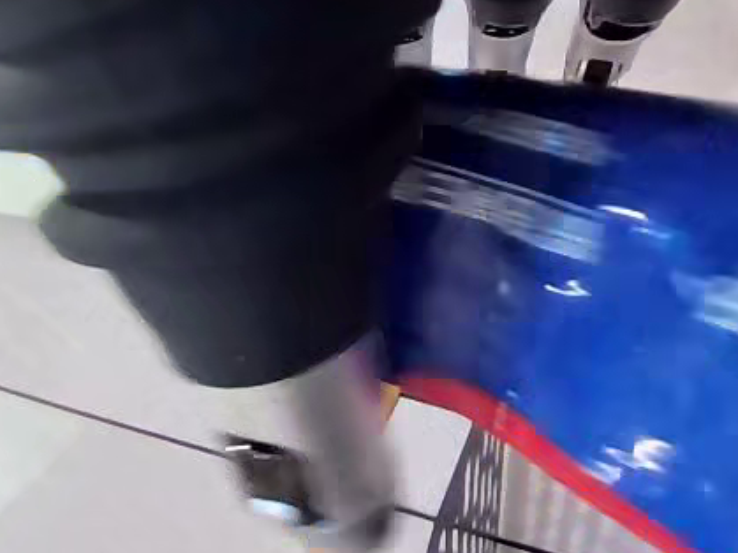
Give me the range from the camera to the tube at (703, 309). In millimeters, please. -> 64 mm
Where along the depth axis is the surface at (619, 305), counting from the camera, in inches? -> 3 in
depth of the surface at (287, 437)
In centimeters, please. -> 8 cm
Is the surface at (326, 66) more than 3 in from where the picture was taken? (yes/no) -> no
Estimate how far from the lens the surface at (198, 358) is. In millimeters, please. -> 74 mm
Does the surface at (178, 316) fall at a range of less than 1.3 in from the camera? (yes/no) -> no
